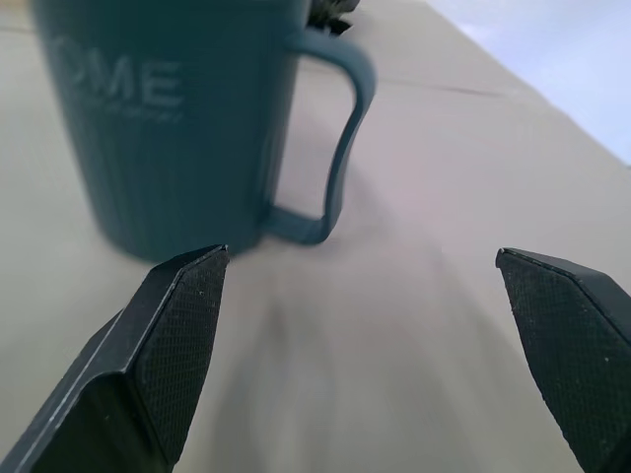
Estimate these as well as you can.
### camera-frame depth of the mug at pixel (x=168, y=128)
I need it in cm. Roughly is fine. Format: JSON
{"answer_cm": 10}

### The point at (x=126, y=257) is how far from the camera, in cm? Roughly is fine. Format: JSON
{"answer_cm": 14}

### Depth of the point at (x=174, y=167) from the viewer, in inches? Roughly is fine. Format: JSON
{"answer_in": 4}

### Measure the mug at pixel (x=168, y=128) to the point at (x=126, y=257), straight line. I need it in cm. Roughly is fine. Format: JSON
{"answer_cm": 6}

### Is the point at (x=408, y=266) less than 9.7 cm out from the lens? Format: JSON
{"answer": false}

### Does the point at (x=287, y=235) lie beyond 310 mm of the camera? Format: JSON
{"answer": false}

